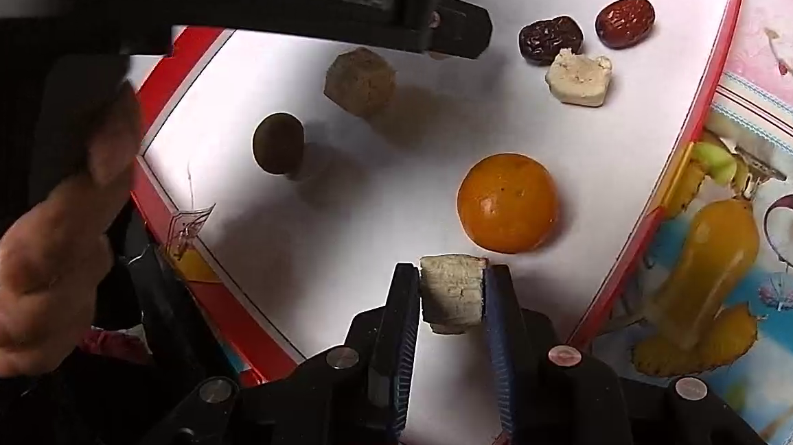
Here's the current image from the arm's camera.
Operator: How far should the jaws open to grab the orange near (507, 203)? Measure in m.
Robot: 0.03 m or so.
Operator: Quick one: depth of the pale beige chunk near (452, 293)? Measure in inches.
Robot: It's about 5 in away.
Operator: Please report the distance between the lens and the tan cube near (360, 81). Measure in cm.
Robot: I'd say 16 cm.
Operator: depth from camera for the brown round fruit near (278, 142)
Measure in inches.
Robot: Roughly 7 in from the viewpoint.
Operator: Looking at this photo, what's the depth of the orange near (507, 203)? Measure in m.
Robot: The depth is 0.13 m.
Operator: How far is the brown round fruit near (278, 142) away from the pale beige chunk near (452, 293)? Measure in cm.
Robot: Looks like 10 cm.
